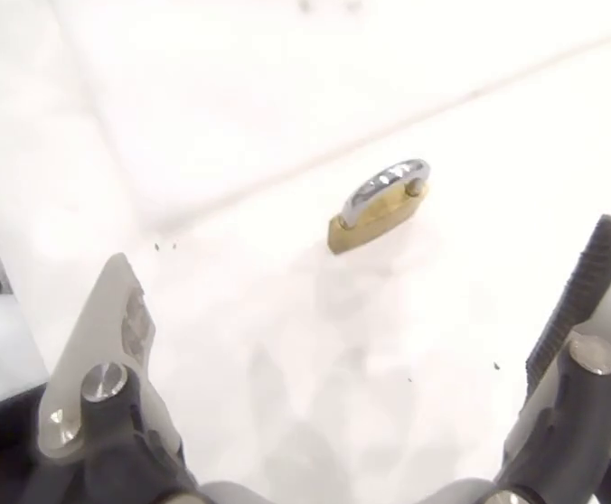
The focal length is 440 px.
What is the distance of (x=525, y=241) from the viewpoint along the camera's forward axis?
0.204 metres

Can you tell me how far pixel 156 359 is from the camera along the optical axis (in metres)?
0.195

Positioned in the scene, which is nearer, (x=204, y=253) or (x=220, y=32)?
(x=204, y=253)

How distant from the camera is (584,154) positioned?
0.696ft

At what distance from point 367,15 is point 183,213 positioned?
0.149 meters

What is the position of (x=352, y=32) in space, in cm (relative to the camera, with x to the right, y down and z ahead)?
(2.6, -12.2, 23.2)

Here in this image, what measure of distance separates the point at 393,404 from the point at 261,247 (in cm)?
9.2

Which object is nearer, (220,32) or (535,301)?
(535,301)

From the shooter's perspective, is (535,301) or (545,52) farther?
(545,52)

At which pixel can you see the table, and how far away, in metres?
(603, 1), 0.233 metres

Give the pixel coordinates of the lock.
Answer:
[377,210]

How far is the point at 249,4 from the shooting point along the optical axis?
0.237 metres

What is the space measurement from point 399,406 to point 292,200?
10.7 centimetres

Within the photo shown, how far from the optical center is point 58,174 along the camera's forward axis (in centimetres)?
21.5

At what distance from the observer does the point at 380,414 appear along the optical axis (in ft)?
0.621

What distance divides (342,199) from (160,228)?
8.5cm

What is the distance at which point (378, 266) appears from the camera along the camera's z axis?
0.668 ft

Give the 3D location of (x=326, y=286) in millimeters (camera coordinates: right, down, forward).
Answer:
(11, 15, 202)

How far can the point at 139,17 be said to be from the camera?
0.769ft
